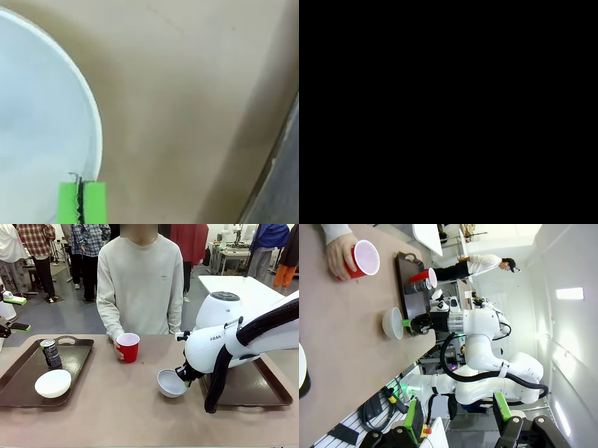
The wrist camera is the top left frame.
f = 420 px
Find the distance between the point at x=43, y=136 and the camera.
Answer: Roughly 173 mm
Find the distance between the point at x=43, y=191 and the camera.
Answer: Roughly 177 mm
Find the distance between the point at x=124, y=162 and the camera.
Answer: Roughly 197 mm
